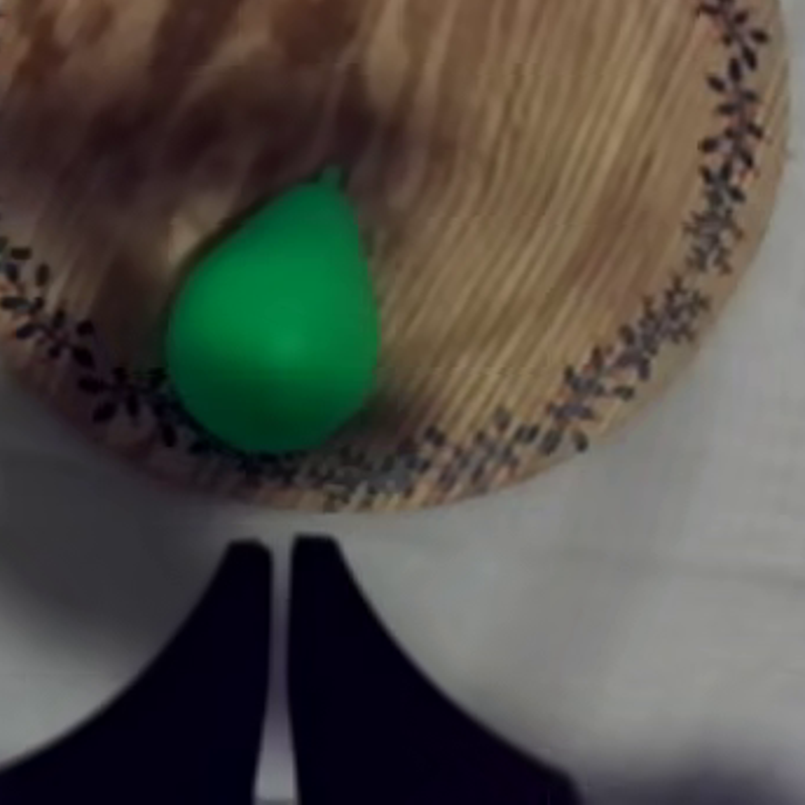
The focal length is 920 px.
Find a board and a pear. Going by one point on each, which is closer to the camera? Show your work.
Board: pixel (534, 115), depth ≈ 28.6 cm
Pear: pixel (274, 333), depth ≈ 24.3 cm
Depths: 24.3 < 28.6
Closer: pear
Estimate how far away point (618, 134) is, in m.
0.29
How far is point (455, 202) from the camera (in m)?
0.29
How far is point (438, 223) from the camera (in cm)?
29.0
